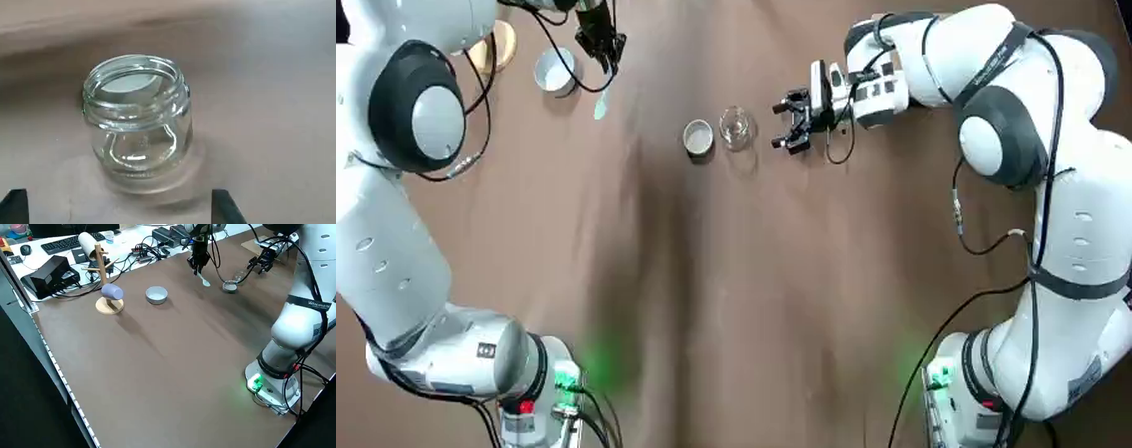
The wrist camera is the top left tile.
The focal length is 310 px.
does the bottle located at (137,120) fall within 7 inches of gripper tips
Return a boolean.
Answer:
True
